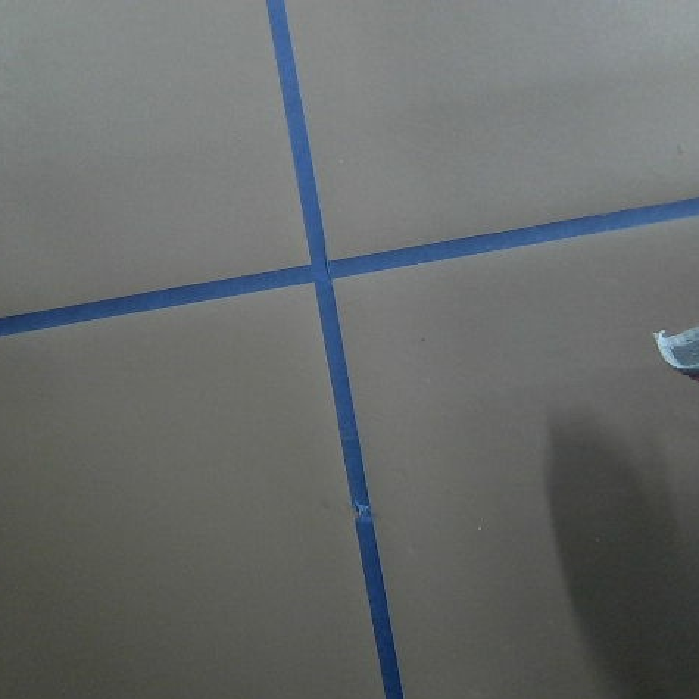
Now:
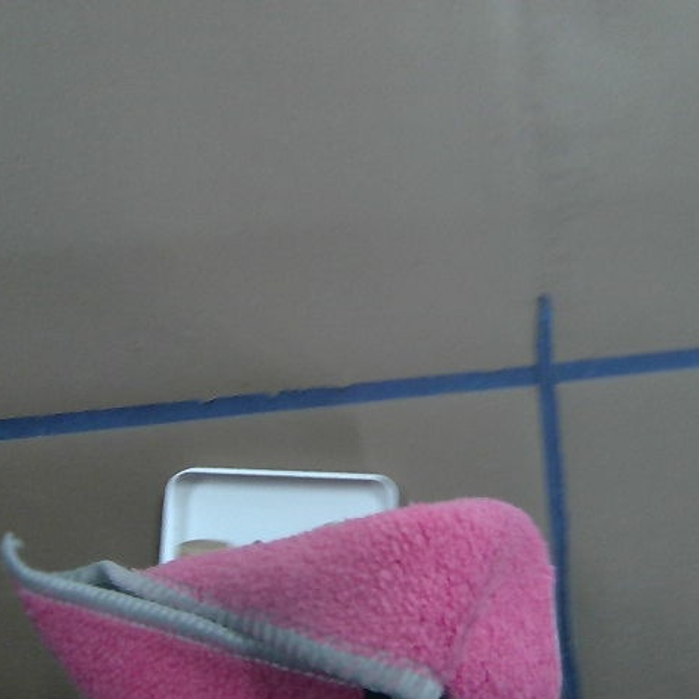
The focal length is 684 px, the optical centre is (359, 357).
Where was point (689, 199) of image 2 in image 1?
out of view
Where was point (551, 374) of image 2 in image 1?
out of view
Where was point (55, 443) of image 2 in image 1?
[618, 236]
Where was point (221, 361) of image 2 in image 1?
out of view
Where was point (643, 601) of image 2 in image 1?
out of view
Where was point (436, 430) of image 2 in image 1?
out of view
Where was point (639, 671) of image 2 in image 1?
out of view
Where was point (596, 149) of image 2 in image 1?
out of view
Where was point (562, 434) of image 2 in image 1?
out of view
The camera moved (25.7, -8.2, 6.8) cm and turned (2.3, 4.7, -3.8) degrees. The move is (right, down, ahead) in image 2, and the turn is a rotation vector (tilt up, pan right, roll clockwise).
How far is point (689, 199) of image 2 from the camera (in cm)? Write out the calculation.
In image 1: out of view, so can't triangulate
Estimated depth ≈ 34.7 cm
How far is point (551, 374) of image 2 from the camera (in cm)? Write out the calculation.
In image 1: out of view, so can't triangulate
Estimated depth ≈ 33.9 cm
